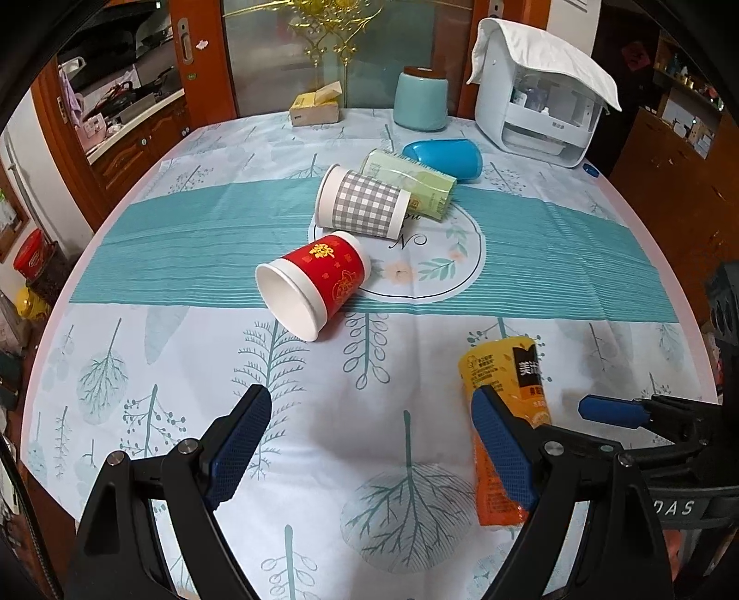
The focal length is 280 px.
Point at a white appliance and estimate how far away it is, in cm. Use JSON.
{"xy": [545, 128], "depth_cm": 38.9}
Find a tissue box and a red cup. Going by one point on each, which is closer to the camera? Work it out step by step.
Tissue box: at (314, 107), depth ~ 46.9 cm
Red cup: at (304, 286), depth ~ 19.1 cm
Compare the depths: 19.1 < 46.9
Closer: red cup
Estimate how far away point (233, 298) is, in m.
0.259
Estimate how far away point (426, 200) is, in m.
0.294
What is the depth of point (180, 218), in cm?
33.3
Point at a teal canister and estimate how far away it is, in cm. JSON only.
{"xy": [419, 109], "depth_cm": 45.2}
